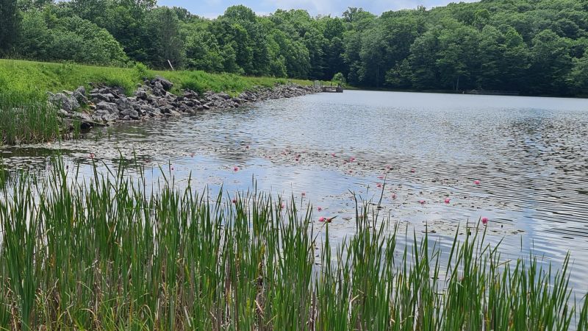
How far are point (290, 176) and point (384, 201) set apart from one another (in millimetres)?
3201

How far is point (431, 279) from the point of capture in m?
6.97

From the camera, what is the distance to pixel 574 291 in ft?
20.1

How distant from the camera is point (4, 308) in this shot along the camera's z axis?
4062 mm

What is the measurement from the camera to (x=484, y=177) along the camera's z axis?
1458 centimetres

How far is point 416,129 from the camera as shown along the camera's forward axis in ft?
93.7

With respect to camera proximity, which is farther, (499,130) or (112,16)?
(112,16)

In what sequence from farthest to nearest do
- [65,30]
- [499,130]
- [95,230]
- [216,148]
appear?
[65,30] > [499,130] > [216,148] > [95,230]

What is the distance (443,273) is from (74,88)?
2466cm

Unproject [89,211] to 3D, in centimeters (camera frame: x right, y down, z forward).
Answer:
(-190, 43, 523)

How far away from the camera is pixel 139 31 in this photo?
206 ft

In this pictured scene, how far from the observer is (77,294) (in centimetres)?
439

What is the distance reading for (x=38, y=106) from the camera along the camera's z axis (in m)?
17.1

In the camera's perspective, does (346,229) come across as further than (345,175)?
No

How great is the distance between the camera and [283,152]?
1842cm

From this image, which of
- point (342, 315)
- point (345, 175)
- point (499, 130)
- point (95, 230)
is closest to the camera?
point (342, 315)

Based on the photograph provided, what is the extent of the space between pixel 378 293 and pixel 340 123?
2798 centimetres

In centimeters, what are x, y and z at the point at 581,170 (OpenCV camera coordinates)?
(840, 14, 1642)

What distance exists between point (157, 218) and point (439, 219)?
18.8 ft

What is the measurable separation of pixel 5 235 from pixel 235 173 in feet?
31.2

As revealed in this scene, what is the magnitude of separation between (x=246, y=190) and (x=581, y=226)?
6406mm

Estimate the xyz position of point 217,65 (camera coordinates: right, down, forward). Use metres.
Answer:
(-9.27, -12.11, 67.94)

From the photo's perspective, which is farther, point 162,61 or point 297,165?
point 162,61
